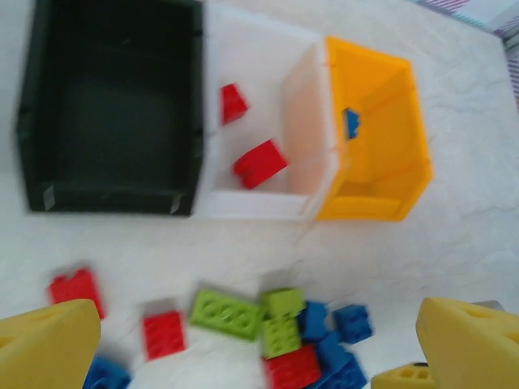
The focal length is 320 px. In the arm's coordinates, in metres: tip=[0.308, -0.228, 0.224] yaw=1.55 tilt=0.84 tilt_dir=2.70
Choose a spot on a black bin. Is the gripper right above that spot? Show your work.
Black bin: pixel (113, 114)
Going straight down, the gripper lands at: (156, 300)
Gap right in the image ≈ -0.052 m
Gap up in the image ≈ 0.164 m
Image right, in the arm's axes = (cos(yaw), sin(yaw)) = (cos(1.55), sin(1.55)) = (0.021, 1.000)
Image up, in the arm's axes = (-sin(yaw), cos(yaw)) = (-1.000, 0.021)
Move = gap right × image right + gap up × image up = -0.052 × (0.021, 1.000) + 0.164 × (-1.000, 0.021) = (-0.165, -0.049) m
New position = tip + move = (0.308, -0.228) + (-0.165, -0.049) = (0.143, -0.277) m
Distance to move = √((-0.165)² + (-0.049)²) = 0.172 m
Lined up (within 0.02 m)? 0.172 ≥ 0.02, so no
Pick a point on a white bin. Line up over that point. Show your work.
White bin: pixel (263, 206)
Going straight down, the gripper lands at: (156, 300)
Gap right in the image ≈ 0.082 m
Gap up in the image ≈ 0.081 m
Image right, in the arm's axes = (cos(yaw), sin(yaw)) = (cos(1.55), sin(1.55)) = (0.021, 1.000)
Image up, in the arm's axes = (-sin(yaw), cos(yaw)) = (-1.000, 0.021)
Move = gap right × image right + gap up × image up = 0.082 × (0.021, 1.000) + 0.081 × (-1.000, 0.021) = (-0.079, 0.084) m
New position = tip + move = (0.308, -0.228) + (-0.079, 0.084) = (0.229, -0.144) m
Distance to move = √((-0.079)² + 0.084²) = 0.115 m
Lined up to begin with (within 0.02 m)? 0.115 ≥ 0.02, so no
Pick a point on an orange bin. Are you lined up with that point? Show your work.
Orange bin: pixel (389, 130)
Going straight down, the gripper lands at: (156, 300)
Gap right in the image ≈ 0.245 m
Gap up in the image ≈ 0.188 m
Image right, in the arm's axes = (cos(yaw), sin(yaw)) = (cos(1.55), sin(1.55)) = (0.021, 1.000)
Image up, in the arm's axes = (-sin(yaw), cos(yaw)) = (-1.000, 0.021)
Move = gap right × image right + gap up × image up = 0.245 × (0.021, 1.000) + 0.188 × (-1.000, 0.021) = (-0.183, 0.249) m
New position = tip + move = (0.308, -0.228) + (-0.183, 0.249) = (0.125, 0.021) m
Distance to move = √((-0.183)² + 0.249²) = 0.309 m
Lined up (within 0.02 m)? 0.309 ≥ 0.02, so no
